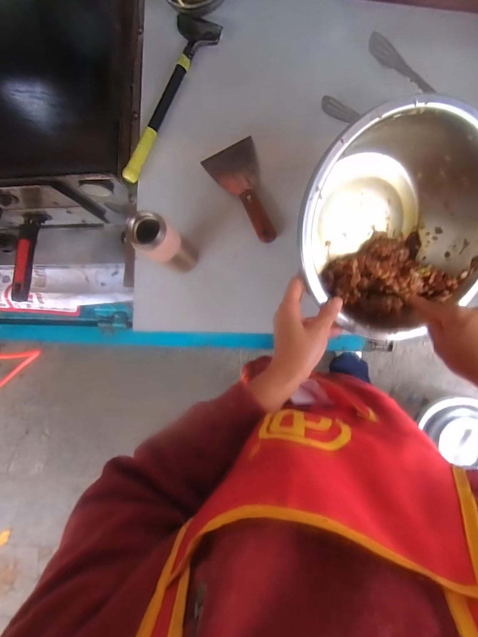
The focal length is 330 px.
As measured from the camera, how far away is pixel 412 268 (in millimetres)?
459

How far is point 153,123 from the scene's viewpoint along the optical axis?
570 millimetres

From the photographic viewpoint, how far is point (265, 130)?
563 millimetres

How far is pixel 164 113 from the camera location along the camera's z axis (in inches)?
22.53

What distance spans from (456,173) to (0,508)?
1923 millimetres

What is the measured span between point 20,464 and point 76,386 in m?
0.390

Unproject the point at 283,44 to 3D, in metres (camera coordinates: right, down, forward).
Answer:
(0.076, -0.464, 0.562)

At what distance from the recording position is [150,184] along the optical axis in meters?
0.565

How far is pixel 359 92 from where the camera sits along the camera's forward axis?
52.9cm

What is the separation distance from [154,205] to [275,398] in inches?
15.24

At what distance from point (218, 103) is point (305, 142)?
16.8 centimetres

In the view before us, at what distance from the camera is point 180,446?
0.334 metres

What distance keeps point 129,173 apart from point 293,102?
30.3cm

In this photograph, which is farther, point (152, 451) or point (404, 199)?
point (404, 199)

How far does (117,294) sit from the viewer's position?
0.841 m

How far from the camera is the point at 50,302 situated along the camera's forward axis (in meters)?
0.886

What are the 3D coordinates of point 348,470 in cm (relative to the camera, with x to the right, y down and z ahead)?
(7.8, 10.9, 23.7)

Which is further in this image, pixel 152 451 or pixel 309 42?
pixel 309 42

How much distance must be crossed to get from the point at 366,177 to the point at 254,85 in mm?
271

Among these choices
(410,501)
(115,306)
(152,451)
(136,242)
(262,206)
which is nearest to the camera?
(410,501)

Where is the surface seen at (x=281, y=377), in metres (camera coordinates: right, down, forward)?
(0.045, 0.062, 0.351)

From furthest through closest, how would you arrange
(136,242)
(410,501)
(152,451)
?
(136,242) > (152,451) > (410,501)

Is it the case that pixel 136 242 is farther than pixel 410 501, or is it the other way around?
pixel 136 242
